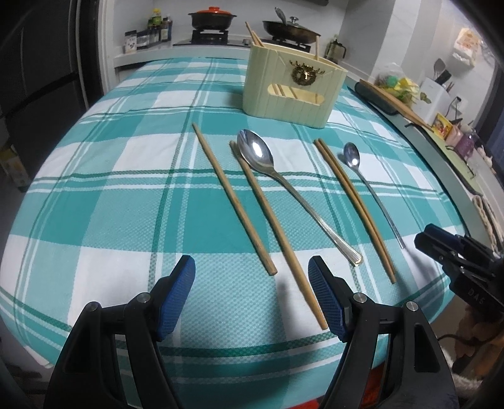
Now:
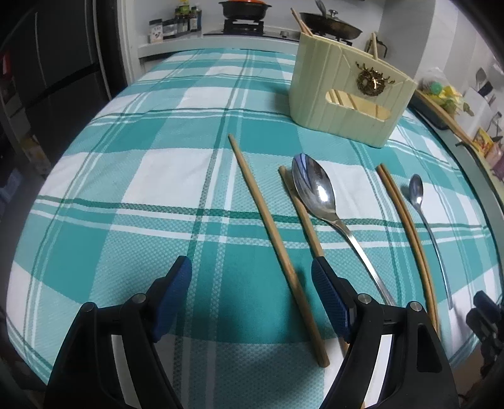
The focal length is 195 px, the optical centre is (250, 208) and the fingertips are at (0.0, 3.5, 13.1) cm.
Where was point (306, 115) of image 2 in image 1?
[253, 106]
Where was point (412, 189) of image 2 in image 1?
[347, 153]
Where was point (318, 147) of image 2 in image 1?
[262, 128]
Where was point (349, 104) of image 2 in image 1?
[290, 95]
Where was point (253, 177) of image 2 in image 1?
[209, 149]
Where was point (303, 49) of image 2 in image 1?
[250, 54]
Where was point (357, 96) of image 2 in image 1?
[294, 87]
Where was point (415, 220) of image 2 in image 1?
[351, 177]
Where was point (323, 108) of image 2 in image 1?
[266, 99]
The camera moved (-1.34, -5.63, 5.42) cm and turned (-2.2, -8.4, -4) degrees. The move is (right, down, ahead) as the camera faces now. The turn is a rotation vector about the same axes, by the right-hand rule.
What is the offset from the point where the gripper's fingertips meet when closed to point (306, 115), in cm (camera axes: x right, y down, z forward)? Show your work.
Match in image 1: (253, 106)
Lens distortion: too large to triangulate
Depth ≈ 22.5 cm
Right of the camera ≈ 7.3 cm
Down from the camera ≈ -12.0 cm
From the fingertips = (right, down, depth) - fingertips = (7.3, -12.0, 22.5) - (0.0, 3.5, 13.1) = (7.3, -15.5, 9.4) cm
Would closing now pinch that exact spot? no
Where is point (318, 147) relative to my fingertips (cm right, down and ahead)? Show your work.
Match in image 1: (262, 128)
Lens distortion: small
Without the rotation = (262, 128) rotated by (2.2, 8.4, 4) degrees = (298, 119)
Shift in y = 119 - 147 = -28 px
Pixels from centre = 119 - 208 = -89 px
Depth = (focal length * move down - pixels from centre * move ahead) / shift = (195 * (-5.63) - (-89) * 5.42) / (-28) = (-1097.85 - (-482.38)) / (-28) = -615.47 / (-28) = 22.0 cm
Right of the camera ≈ 8.4 cm
Down from the camera ≈ -7.5 cm
From the fingertips = (right, down, depth) - fingertips = (8.4, -7.5, 22.0) - (0.0, 3.5, 13.1) = (8.4, -11.0, 8.9) cm
Would closing now pinch that exact spot? no
